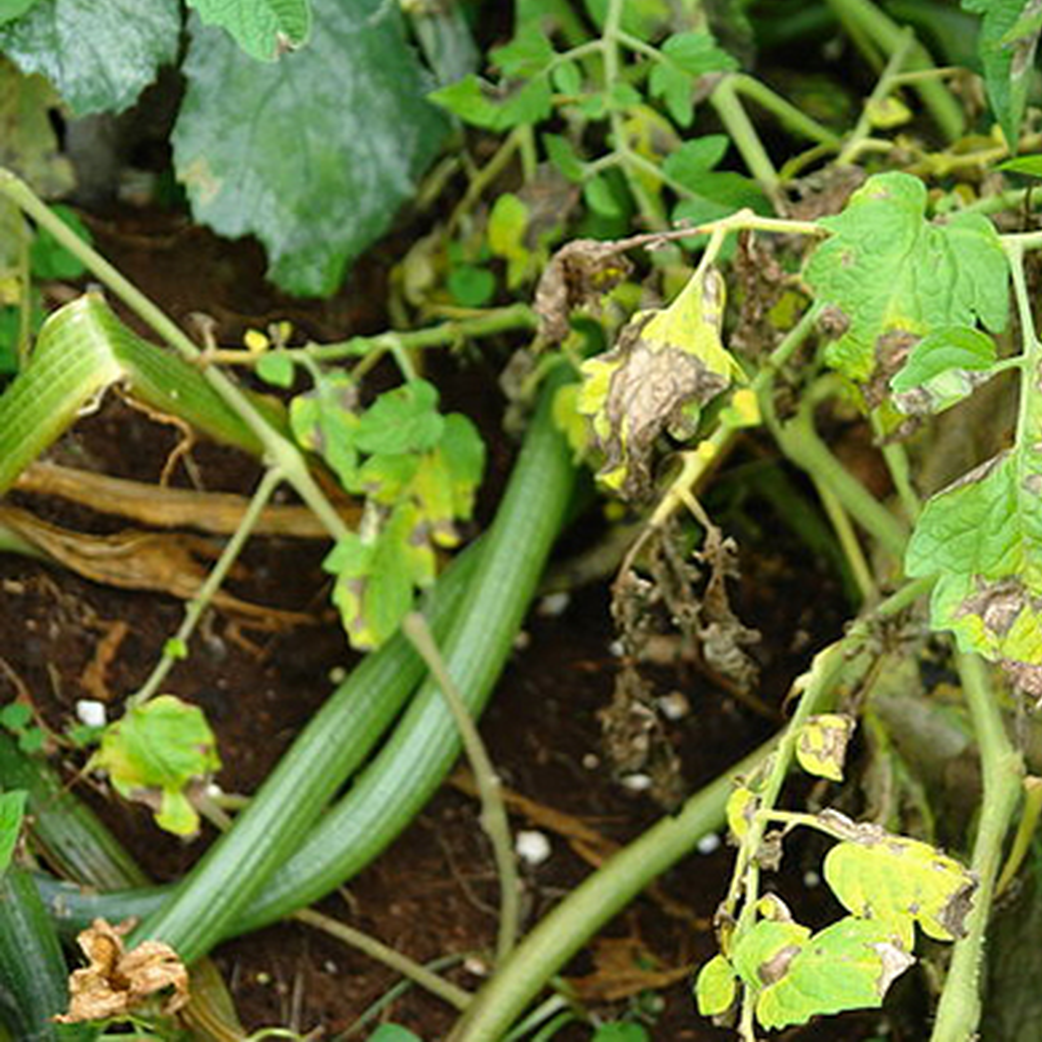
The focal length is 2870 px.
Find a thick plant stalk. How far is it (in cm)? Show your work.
Position in the image: (407, 744)
Edge pixels: (204, 952), (573, 466)
Span in the image = sqrt((573 - 204)^2 + (952 - 466)^2) = 610 px
Real span ≈ 18.7 cm
Distance = focal length * real span / span in the image = 2870 * 18.7 / 610 = 88.0 cm
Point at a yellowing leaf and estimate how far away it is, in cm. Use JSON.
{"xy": [1021, 535], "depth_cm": 62.7}
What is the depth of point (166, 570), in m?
0.919
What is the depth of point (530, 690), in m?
0.955
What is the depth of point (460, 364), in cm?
97.4
